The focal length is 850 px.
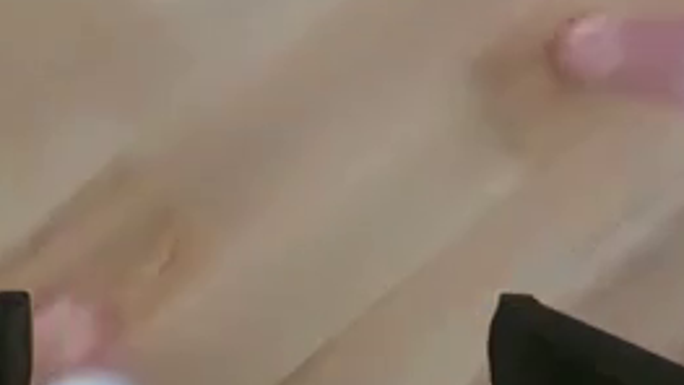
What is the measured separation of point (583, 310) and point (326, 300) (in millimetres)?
93

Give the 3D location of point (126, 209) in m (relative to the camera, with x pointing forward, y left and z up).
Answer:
(0.227, 0.060, -0.005)

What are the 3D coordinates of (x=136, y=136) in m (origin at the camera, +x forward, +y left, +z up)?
(0.223, 0.056, 0.015)

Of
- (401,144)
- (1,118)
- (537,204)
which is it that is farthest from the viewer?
(537,204)

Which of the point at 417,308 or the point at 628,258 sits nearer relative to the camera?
the point at 417,308

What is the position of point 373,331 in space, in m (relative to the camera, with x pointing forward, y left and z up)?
(0.269, -0.008, -0.043)

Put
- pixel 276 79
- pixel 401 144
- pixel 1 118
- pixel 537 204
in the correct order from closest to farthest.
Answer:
pixel 1 118
pixel 276 79
pixel 401 144
pixel 537 204

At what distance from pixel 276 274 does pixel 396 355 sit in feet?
0.17

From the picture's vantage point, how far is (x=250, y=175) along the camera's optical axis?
24.0 centimetres

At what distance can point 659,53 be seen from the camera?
23.0 cm

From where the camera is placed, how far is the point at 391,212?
0.855 ft

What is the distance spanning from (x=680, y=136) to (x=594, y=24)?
0.180 ft

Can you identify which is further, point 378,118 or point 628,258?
point 628,258

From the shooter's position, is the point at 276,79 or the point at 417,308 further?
the point at 417,308

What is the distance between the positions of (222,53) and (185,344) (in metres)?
0.09

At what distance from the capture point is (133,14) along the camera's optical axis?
214 millimetres

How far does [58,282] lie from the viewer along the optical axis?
225 mm

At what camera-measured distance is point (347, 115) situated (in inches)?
9.71

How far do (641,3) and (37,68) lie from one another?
18.3 cm

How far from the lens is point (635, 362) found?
90 mm

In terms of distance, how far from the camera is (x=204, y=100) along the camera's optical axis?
228 mm

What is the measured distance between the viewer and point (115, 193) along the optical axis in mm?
225

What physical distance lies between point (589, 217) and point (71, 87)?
17.1 cm
